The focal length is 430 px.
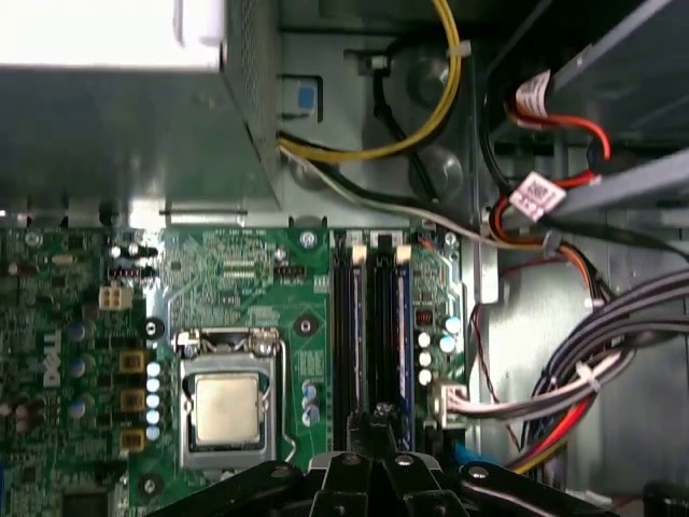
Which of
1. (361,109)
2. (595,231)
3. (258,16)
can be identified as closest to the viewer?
(258,16)

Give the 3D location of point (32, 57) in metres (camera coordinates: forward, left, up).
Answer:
(0.072, 0.053, 0.035)

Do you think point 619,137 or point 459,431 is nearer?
point 459,431

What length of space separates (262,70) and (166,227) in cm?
10.8

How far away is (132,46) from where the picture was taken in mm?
73

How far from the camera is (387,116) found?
23.0 cm

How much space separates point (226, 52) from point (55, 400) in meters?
0.201

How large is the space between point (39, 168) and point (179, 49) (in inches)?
3.66

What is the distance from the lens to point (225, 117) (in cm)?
9.6

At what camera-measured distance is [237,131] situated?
0.345ft

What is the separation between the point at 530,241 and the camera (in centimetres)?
20.1

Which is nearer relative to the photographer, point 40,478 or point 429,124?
point 429,124

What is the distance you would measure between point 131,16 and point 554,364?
0.184m

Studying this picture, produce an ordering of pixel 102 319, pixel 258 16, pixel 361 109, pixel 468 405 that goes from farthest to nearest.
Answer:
1. pixel 361 109
2. pixel 102 319
3. pixel 468 405
4. pixel 258 16

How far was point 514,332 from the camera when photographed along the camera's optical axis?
23.8cm

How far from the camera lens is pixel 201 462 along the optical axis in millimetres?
201

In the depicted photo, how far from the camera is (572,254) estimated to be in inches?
7.68

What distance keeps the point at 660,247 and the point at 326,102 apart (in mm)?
168

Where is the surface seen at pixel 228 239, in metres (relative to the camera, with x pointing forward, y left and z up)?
(0.213, 0.057, 0.012)

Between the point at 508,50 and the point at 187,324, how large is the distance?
0.675ft

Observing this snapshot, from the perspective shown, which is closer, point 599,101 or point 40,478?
point 599,101

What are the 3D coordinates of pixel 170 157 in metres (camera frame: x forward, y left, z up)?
(0.127, 0.052, 0.032)

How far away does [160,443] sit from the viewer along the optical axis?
204mm
